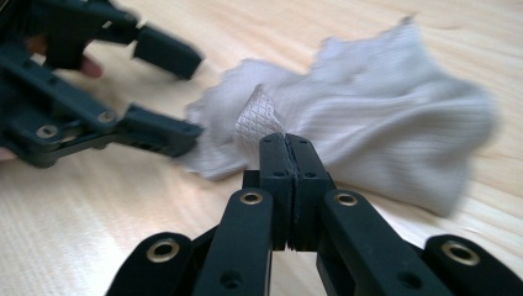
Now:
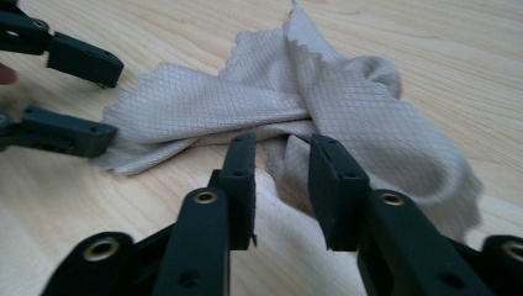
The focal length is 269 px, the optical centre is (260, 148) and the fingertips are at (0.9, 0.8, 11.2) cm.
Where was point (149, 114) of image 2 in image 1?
[232, 113]
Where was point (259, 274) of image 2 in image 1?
out of view
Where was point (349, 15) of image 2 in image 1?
[445, 30]
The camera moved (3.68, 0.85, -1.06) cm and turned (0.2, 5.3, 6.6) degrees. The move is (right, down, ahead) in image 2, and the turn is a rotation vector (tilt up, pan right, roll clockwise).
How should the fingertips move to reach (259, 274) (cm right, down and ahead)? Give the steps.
In image 1: out of view, so can't triangulate
Estimated depth ≈ 12.1 cm
Right of the camera = (x - centre x) · depth / focal length = (259 - 260) · 12.1 / 269 = 0.0 cm
Down from the camera = (y - centre y) · depth / focal length = (274 - 148) · 12.1 / 269 = 5.7 cm
From the fingertips = (right, down, depth) - fingertips = (0.0, 5.7, 12.1) - (0.9, 0.8, 11.2) = (-0.9, 4.9, 0.9) cm
Would closing now pinch that exact spot? no
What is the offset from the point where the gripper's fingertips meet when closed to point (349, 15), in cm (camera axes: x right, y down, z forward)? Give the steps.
In image 1: (445, 30)
Lens distortion: small
With the camera's turn undone = (445, 30) rotated by (-0.2, -5.3, -6.6) degrees = (397, 19)
Parallax in x = 397 - 349 = 48 px
Pixels from centre = 397 - 260 = 137 px
Depth = (focal length · move right - pixels from centre · move ahead) / parallax = (269 · 3.68 - 137 · (-1.06)) / 48 = (989.92 - (-145.22)) / 48 = 1135.14 / 48 = 23.6 cm
Right of the camera ≈ 7.9 cm
Down from the camera ≈ -11.8 cm
From the fingertips = (right, down, depth) - fingertips = (7.9, -11.8, 23.6) - (0.9, 0.8, 11.2) = (7.0, -12.6, 12.4) cm
Would closing now pinch that exact spot? no
